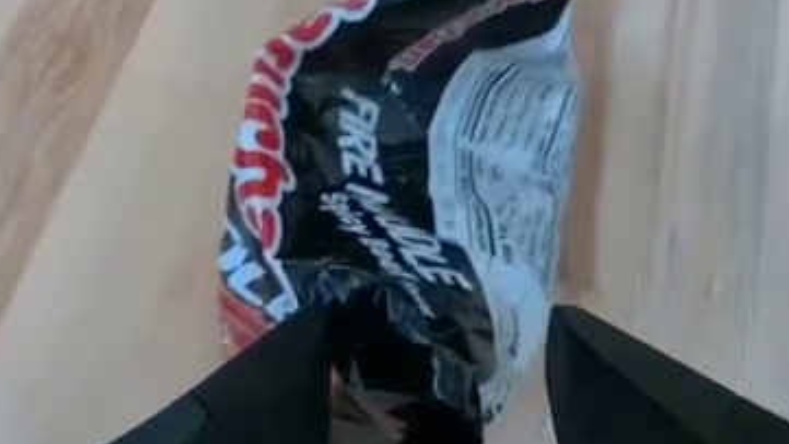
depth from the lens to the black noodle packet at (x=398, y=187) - 137 mm.
